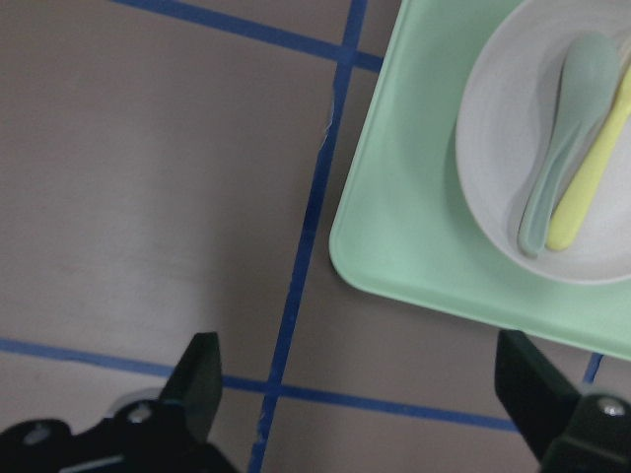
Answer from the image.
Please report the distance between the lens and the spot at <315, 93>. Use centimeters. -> Approx. 28.8 cm.
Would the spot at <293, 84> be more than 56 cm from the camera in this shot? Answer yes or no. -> No.
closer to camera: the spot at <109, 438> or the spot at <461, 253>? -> The spot at <109, 438>.
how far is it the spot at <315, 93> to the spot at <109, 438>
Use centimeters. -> Approx. 23.7 cm.
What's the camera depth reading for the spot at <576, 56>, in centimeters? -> Approx. 28.1 cm.
